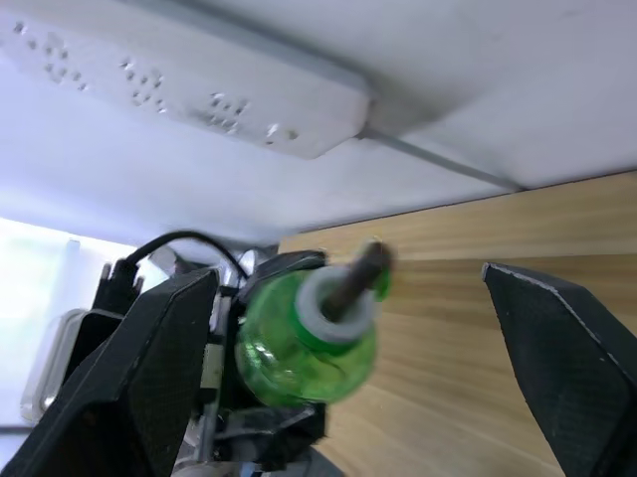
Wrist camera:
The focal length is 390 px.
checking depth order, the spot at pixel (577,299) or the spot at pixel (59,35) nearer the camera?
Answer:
the spot at pixel (577,299)
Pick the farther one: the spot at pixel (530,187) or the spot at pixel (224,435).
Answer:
the spot at pixel (530,187)
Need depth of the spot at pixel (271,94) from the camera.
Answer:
8.3 inches
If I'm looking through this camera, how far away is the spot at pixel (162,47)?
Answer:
7.1 inches
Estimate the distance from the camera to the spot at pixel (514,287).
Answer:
3.6 inches
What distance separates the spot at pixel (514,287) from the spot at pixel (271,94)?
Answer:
6.5 inches
